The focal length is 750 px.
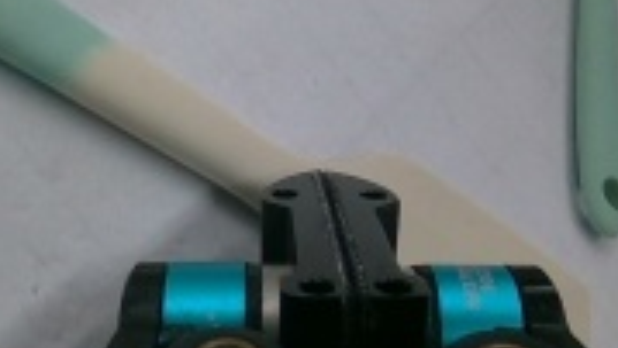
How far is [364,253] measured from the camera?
80 mm

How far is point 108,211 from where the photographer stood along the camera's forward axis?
9.7 cm

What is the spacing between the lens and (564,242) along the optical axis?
6.23 inches

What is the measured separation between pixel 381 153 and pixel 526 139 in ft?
0.151

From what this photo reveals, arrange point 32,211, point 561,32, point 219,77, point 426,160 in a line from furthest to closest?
1. point 561,32
2. point 426,160
3. point 219,77
4. point 32,211

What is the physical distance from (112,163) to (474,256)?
0.212 ft

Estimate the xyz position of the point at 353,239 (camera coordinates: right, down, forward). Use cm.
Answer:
(0.5, 0.7, 8.3)

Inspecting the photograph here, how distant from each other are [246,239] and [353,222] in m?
0.020

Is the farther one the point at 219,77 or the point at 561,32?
the point at 561,32

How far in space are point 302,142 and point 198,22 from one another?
0.025 m

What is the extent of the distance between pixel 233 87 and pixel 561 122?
9.0cm

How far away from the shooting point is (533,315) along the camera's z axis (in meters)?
0.080

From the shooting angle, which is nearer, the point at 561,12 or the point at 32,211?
the point at 32,211

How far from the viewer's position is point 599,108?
0.582 ft

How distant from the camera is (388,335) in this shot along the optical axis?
0.073m

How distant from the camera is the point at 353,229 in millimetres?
85

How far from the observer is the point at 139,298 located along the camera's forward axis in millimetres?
76

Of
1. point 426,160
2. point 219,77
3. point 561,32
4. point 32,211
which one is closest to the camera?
point 32,211

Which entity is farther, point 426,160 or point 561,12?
point 561,12

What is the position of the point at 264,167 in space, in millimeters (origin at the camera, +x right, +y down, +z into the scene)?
(-7, -1, 110)

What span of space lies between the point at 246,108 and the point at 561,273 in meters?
0.075

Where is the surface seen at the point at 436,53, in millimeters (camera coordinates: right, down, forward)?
(26, -25, 157)

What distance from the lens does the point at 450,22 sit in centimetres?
16.5
